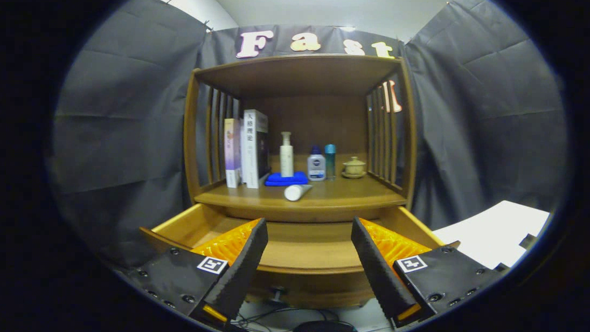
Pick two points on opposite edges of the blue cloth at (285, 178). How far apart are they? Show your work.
Real span ≈ 13.2 cm
Endpoints: (265, 180), (307, 177)
Apparent span = sqrt((307 - 265)^2 + (180 - 177)^2) = 42 px
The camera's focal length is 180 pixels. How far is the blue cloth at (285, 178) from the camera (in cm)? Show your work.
Depth = focal length * real span / apparent span = 180 * 13.2 / 42 = 56.6 cm
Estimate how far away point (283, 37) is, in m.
1.17
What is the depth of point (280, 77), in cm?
47.9
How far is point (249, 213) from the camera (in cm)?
47.1
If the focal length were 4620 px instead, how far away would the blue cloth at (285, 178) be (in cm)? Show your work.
Depth = focal length * real span / apparent span = 4620 * 13.2 / 42 = 1452.0 cm
